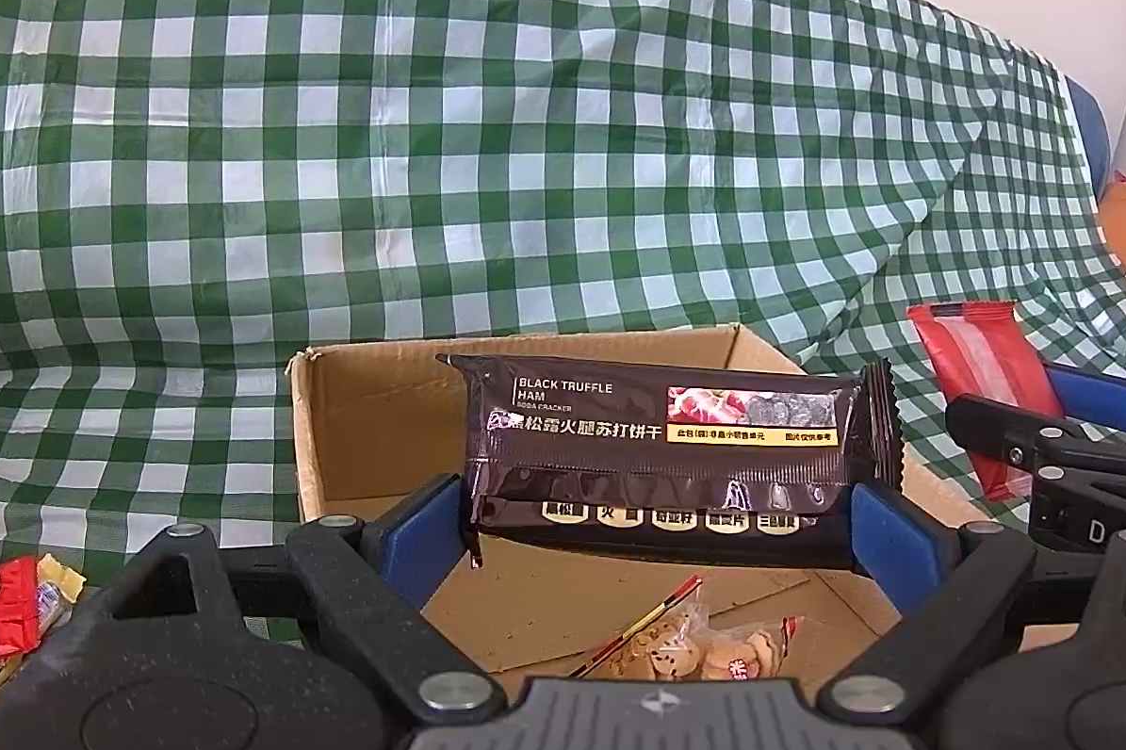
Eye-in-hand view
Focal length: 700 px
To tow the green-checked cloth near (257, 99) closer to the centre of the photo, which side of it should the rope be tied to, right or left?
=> Right
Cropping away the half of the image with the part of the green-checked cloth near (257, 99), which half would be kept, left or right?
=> Right
